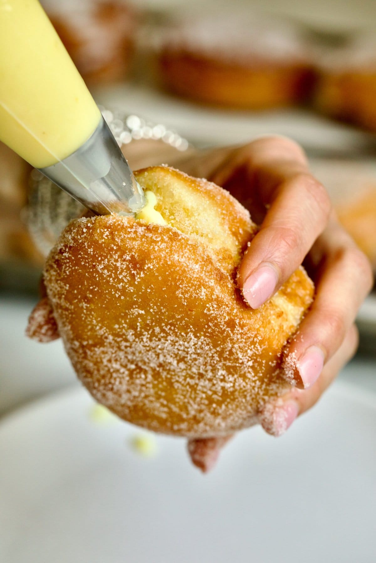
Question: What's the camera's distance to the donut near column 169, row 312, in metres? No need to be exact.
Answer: around 0.22 m

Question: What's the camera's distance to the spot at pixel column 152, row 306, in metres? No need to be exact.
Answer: around 0.22 m

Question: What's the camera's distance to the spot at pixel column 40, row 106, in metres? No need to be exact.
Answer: around 0.18 m

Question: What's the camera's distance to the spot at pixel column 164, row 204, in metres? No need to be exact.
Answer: around 0.22 m

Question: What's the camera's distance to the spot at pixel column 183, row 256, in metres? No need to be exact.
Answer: around 0.21 m

